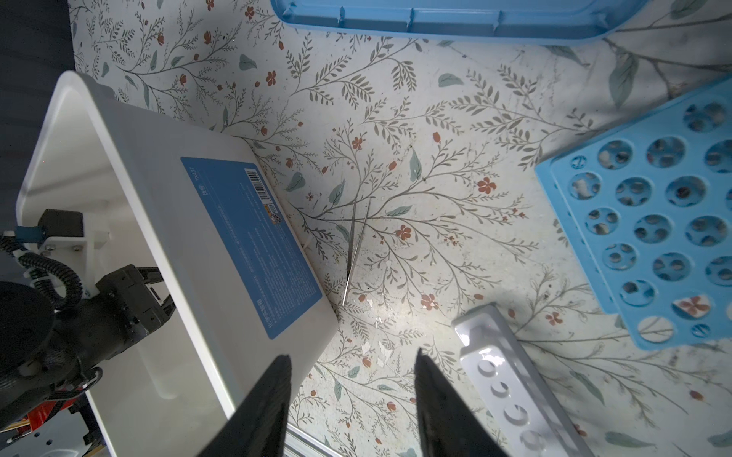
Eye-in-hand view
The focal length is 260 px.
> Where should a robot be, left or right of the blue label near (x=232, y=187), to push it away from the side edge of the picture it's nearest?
left
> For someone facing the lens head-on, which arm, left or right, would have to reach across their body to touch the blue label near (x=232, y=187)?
left
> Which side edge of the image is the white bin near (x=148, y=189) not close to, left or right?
right
